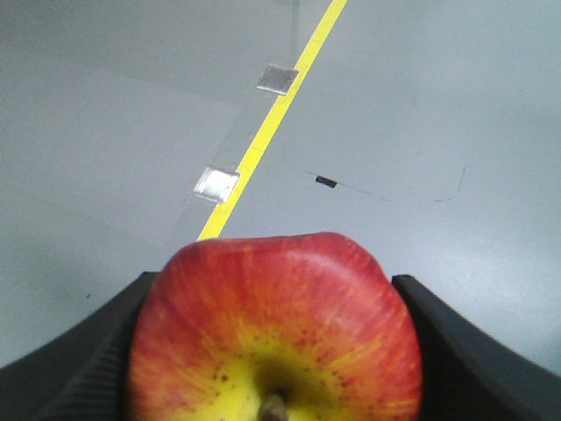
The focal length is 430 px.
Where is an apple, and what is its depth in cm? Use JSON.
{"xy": [275, 328], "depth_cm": 9.3}
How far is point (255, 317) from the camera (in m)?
0.093
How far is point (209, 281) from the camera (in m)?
0.096
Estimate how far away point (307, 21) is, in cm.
164.8
